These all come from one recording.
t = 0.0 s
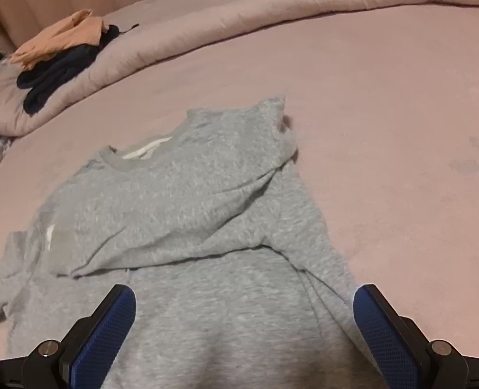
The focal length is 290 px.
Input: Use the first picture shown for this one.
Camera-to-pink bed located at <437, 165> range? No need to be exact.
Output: 22 cm
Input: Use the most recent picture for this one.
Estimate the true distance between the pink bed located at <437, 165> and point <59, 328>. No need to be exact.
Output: 41 cm
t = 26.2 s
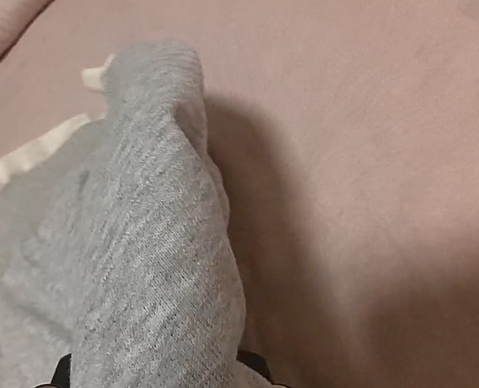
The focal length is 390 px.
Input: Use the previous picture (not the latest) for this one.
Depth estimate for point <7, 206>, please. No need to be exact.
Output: 48 cm
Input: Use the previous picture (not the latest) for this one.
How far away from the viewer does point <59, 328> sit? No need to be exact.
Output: 24 cm
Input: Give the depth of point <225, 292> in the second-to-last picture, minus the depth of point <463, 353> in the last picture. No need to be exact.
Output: 11 cm
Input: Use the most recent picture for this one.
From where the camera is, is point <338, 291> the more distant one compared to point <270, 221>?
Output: no
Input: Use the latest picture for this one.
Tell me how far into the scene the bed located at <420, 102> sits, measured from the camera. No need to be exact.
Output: 15 cm
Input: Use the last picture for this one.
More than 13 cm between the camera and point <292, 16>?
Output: yes
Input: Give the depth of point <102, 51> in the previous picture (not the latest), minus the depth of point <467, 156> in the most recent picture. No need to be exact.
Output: 51 cm
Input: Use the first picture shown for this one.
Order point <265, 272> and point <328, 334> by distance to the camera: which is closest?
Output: point <328, 334>
